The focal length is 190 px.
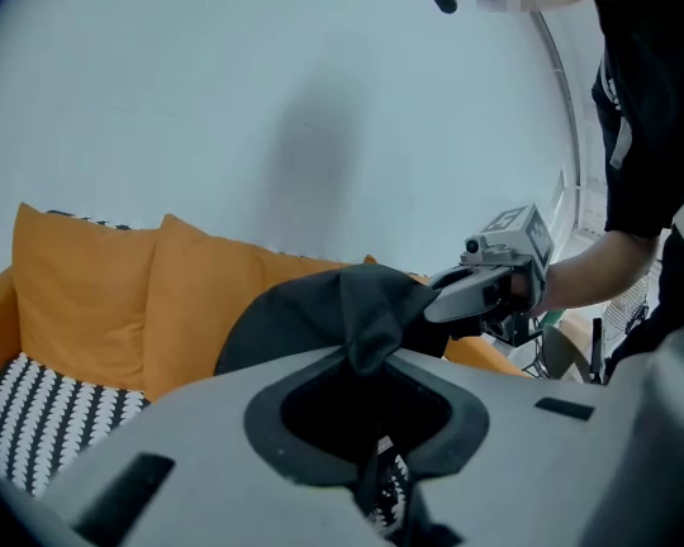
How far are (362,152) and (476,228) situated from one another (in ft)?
2.455

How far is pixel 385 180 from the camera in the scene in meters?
0.555

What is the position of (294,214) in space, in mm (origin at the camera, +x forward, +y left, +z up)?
(521, 137, 166)

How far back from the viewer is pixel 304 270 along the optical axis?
441 mm

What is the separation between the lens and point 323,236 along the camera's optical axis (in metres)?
0.583

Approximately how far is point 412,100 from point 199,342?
32.52 inches

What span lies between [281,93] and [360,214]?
1.347 feet

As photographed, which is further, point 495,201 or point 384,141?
point 495,201

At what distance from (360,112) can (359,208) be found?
0.943 ft

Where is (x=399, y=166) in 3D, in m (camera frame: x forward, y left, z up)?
(0.544, -0.184, 0.349)

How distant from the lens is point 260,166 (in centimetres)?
42.8

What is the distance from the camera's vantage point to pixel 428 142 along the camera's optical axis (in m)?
0.529

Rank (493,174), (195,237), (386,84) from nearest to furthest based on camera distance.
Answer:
(195,237)
(386,84)
(493,174)

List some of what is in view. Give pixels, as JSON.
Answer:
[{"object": "dark cloth", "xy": [322, 310]}]

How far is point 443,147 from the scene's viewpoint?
1.827 ft

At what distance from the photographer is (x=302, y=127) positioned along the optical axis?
407 millimetres

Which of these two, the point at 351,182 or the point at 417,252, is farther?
the point at 417,252

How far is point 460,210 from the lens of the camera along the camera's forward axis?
74.1 cm
